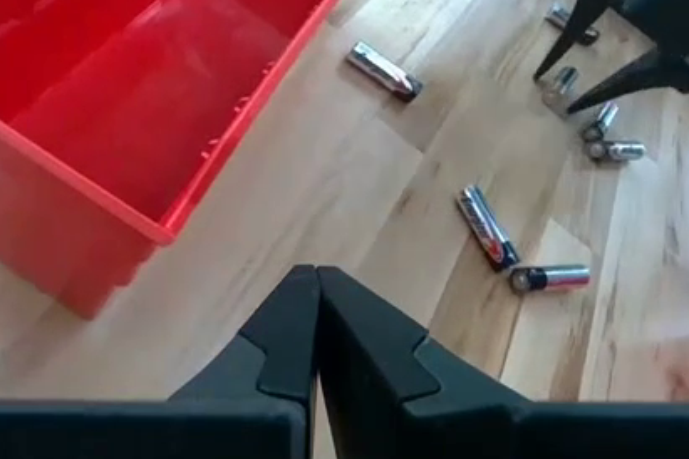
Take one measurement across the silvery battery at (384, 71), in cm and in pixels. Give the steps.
Actual size ≈ 4.9 cm
Endpoints: (352, 48), (416, 94)
Size in the image = √((416 − 352)² + (94 − 48)²) = 79 px
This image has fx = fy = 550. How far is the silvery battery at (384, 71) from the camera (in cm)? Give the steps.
Distance = focal length × actual size / size in the image = 550 × 4.9 / 79 = 34.1 cm
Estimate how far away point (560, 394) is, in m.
0.274
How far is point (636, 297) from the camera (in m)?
0.335
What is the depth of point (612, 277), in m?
0.336
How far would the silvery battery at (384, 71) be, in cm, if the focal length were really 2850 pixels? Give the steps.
Distance = focal length × actual size / size in the image = 2850 × 4.9 / 79 = 176.8 cm
